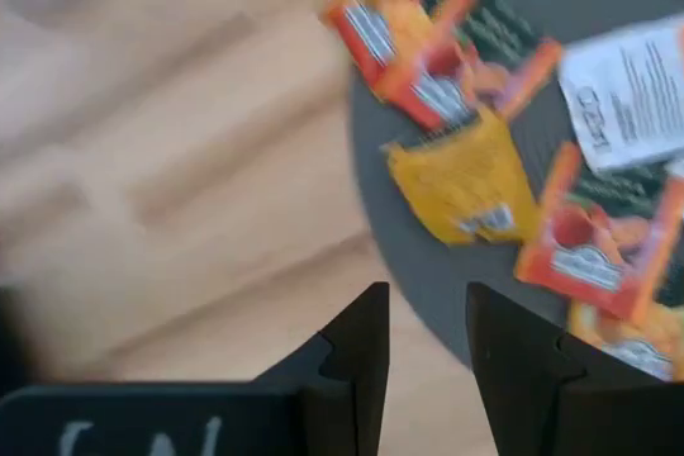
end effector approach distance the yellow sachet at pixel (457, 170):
11.1 cm.
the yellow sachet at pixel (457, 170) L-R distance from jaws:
Right by 2.3 cm.
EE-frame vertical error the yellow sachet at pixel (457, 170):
Up by 1.3 cm.
